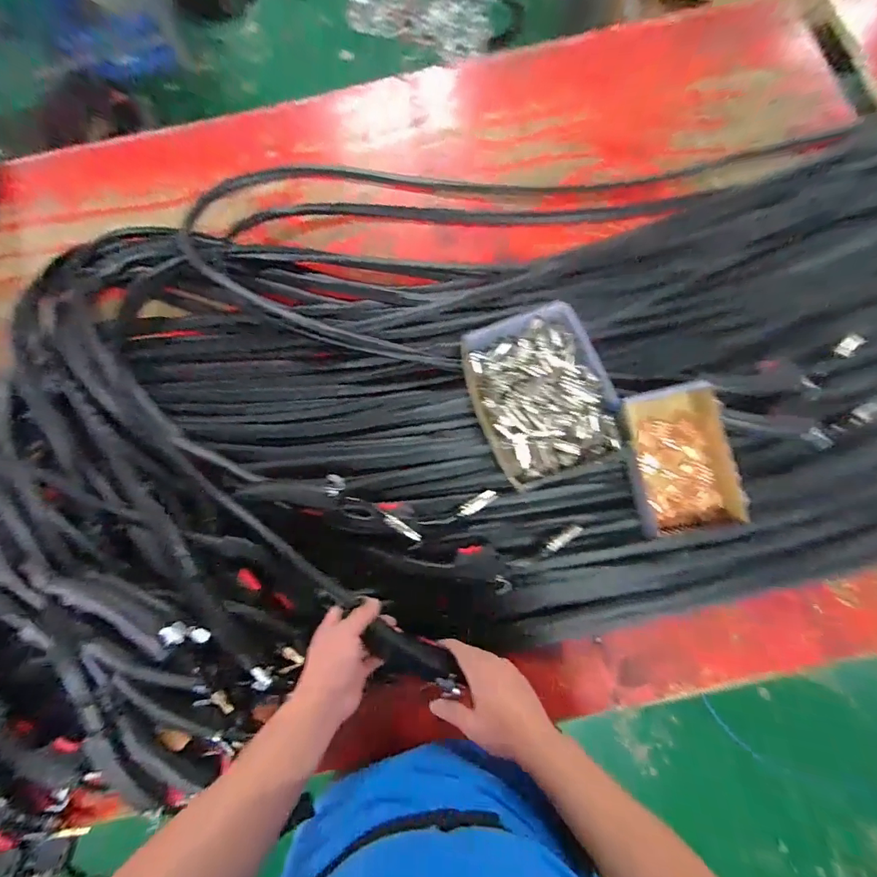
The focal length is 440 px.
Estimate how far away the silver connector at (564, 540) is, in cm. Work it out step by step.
Edges: (546, 550), (581, 526)
Real span ≈ 6.0 cm
Span in the image = √((581 - 546)² + (550 - 526)²) = 42 px
Depth = focal length · real span / span in the image = 440 · 6.0 / 42 = 62.9 cm
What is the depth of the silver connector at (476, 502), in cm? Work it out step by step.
Edges: (457, 516), (495, 491)
Real span ≈ 6.8 cm
Span in the image = √((495 - 457)² + (516 - 491)²) = 45 px
Depth = focal length · real span / span in the image = 440 · 6.8 / 45 = 66.5 cm
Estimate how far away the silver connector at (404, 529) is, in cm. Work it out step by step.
Edges: (382, 515), (421, 540)
Real span ≈ 6.5 cm
Span in the image = √((421 - 382)² + (540 - 515)²) = 46 px
Depth = focal length · real span / span in the image = 440 · 6.5 / 46 = 62.2 cm
